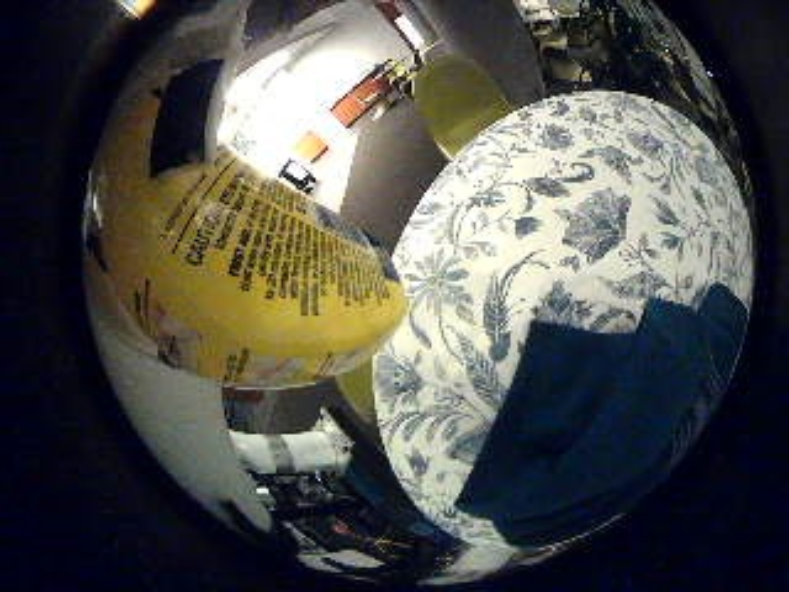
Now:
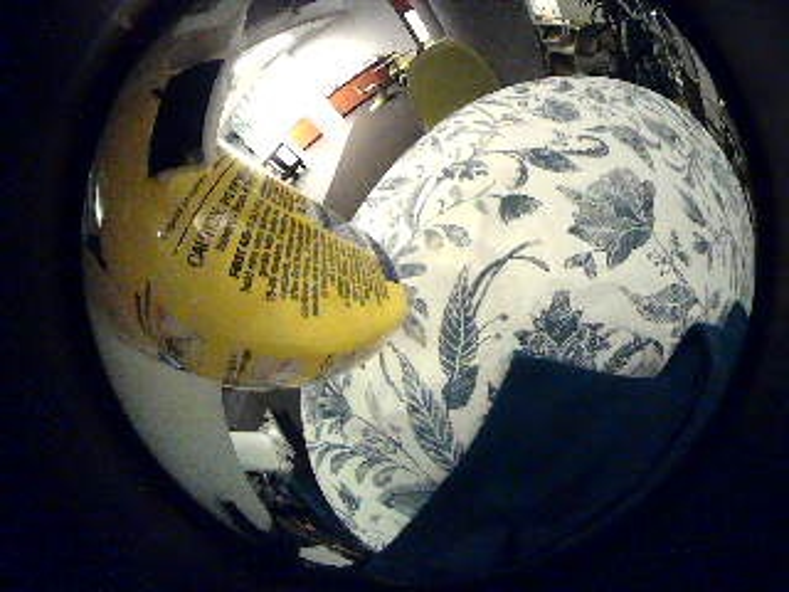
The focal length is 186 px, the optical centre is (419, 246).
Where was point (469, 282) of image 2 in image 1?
[499, 279]
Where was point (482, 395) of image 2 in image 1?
[514, 350]
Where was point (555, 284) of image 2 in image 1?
[554, 277]
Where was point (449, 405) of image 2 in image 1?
[495, 360]
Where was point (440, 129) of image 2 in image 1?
[460, 159]
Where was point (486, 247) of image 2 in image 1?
[508, 256]
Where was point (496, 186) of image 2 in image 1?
[511, 211]
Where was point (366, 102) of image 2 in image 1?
[368, 111]
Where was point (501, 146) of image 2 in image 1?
[513, 178]
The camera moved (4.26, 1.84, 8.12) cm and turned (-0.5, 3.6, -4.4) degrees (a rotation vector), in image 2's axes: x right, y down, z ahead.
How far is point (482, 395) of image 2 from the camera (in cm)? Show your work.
In image 1: (514, 350)
Lens distortion: too large to triangulate
Depth ≈ 10.4 cm
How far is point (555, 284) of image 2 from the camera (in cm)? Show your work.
In image 1: (554, 277)
Lens distortion: too large to triangulate
Depth ≈ 11.6 cm
